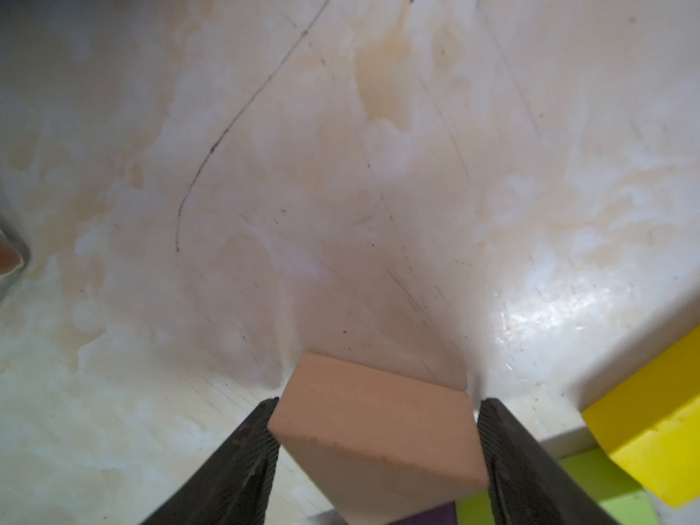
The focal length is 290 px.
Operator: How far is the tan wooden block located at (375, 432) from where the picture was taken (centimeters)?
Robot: 8.0 centimeters.
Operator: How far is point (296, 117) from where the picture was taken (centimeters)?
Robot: 7.9 centimeters.
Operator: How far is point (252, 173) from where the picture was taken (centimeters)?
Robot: 8.6 centimeters.
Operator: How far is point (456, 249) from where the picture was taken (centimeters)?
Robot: 8.3 centimeters.
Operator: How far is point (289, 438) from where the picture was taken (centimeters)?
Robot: 7.7 centimeters.
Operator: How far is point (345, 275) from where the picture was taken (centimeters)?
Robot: 9.1 centimeters.
